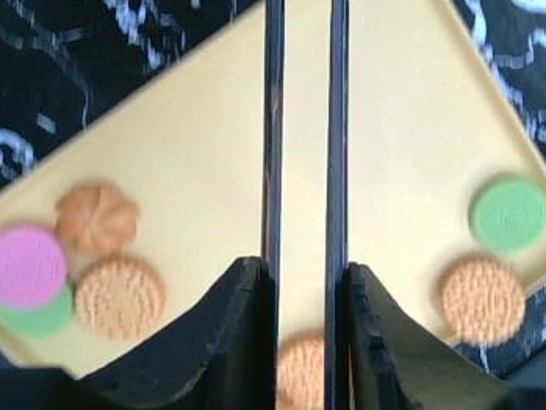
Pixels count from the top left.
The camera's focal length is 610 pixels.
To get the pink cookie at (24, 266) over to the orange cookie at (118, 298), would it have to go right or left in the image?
right
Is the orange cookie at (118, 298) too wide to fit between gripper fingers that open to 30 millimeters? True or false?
true
